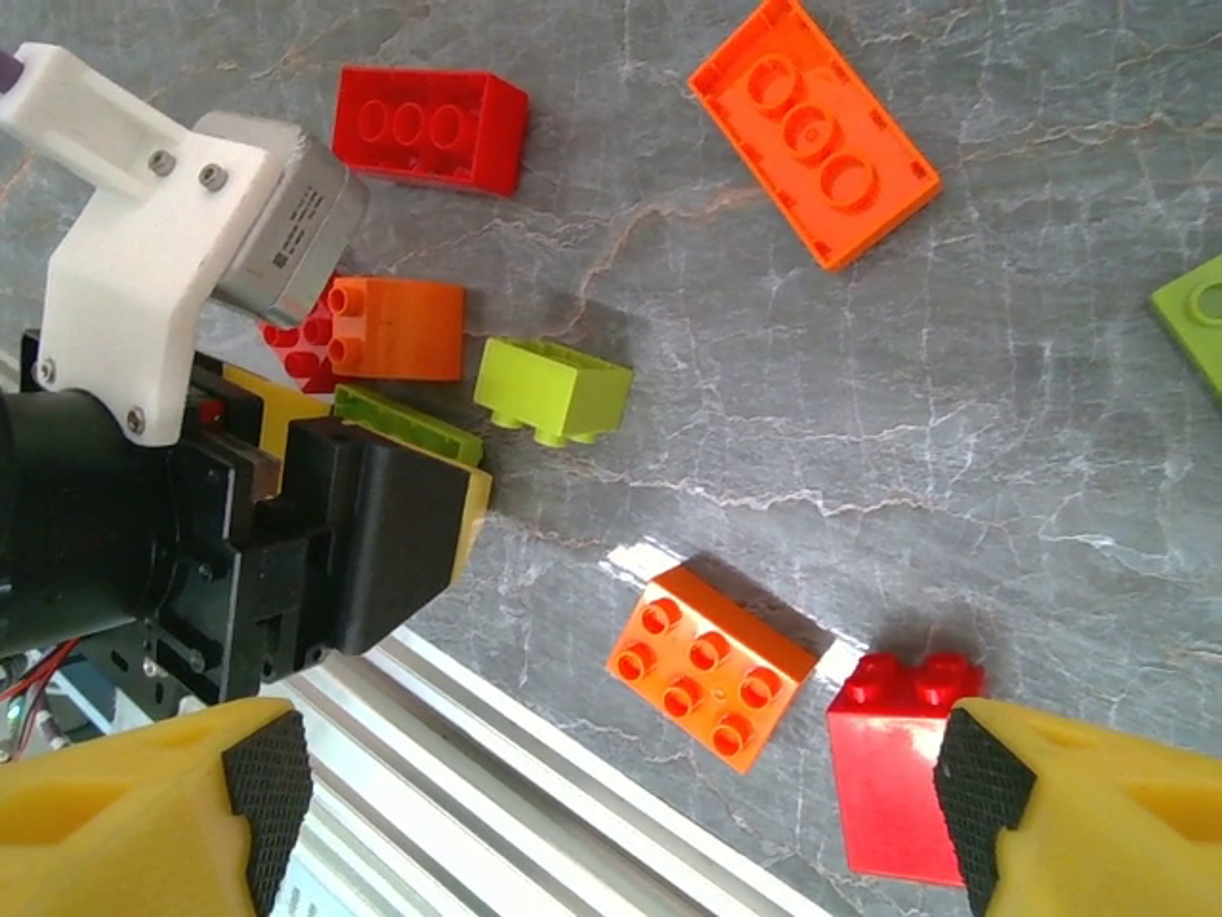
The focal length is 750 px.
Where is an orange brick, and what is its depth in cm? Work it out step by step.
Pixel: (694, 650)
Endpoints: (632, 615), (780, 717)
Apparent size = √((780 − 632)² + (717 − 615)²) = 180 px
Real size ≈ 4.6 cm
Depth = focal length × real size / apparent size = 750 × 4.6 / 180 = 19.2 cm
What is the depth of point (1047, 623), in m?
0.17
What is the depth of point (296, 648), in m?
0.18
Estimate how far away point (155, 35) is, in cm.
32.8
